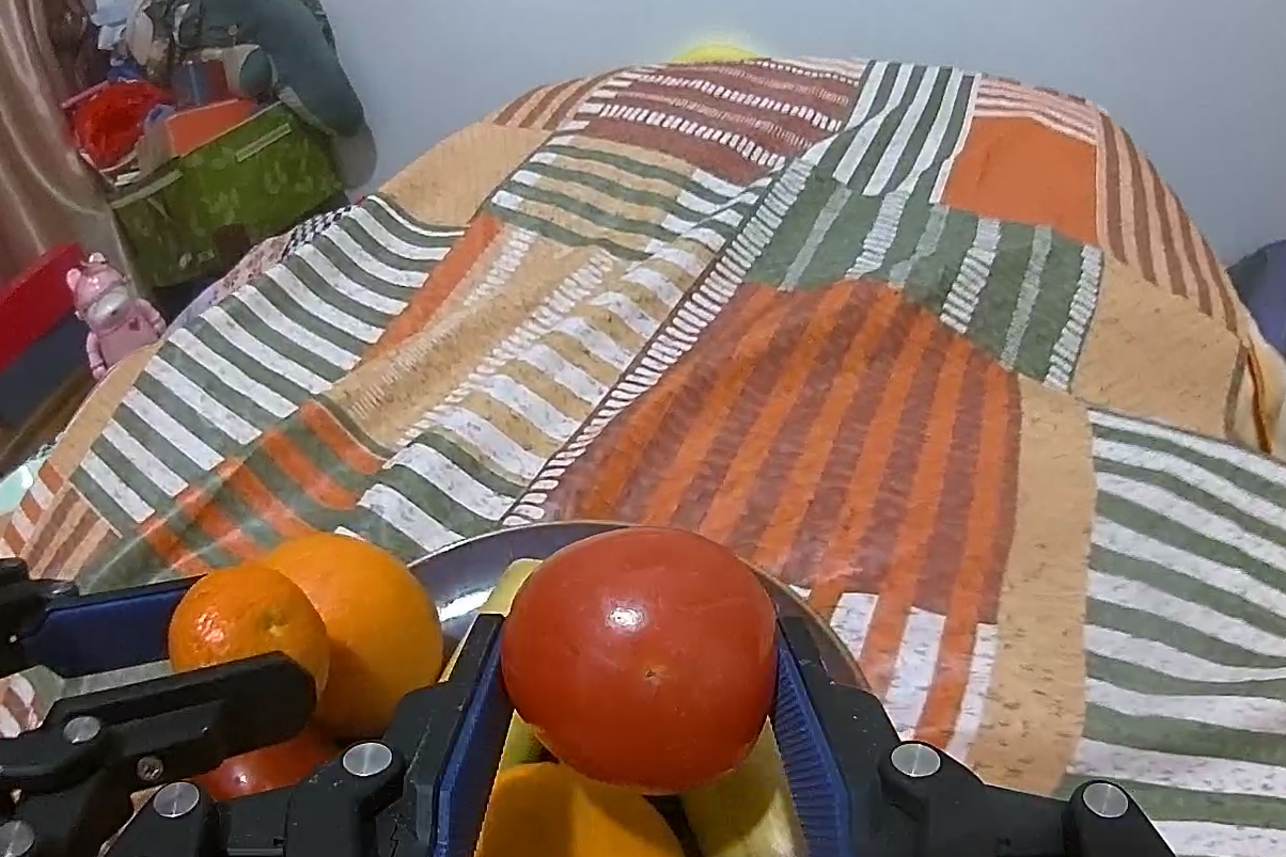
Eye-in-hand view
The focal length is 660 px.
In the robot's view, is the red tomato near (639, 641) wider than 4 inches? Return JSON.
Answer: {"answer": false}
Horizontally, relative to the red tomato near (639, 641), is the big orange near (377, 613) left or right in the picture? Return JSON.
Answer: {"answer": "left"}
is the big orange near (377, 613) closer to the camera than the red tomato near (639, 641) or farther? one word please
Return JSON.
Answer: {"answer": "farther"}
